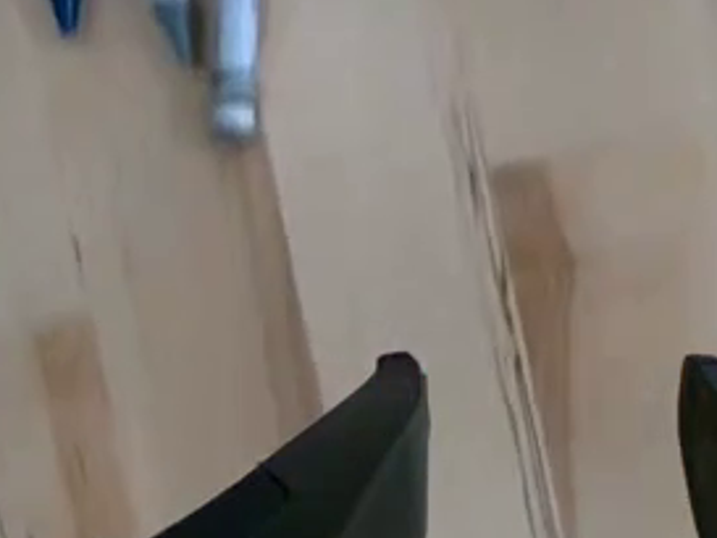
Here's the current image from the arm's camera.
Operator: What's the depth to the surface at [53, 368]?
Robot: ~19.2 cm
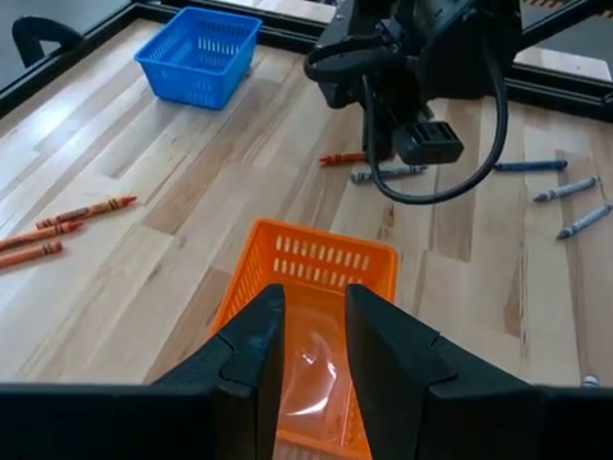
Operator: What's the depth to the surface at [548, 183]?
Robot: ~47.4 cm
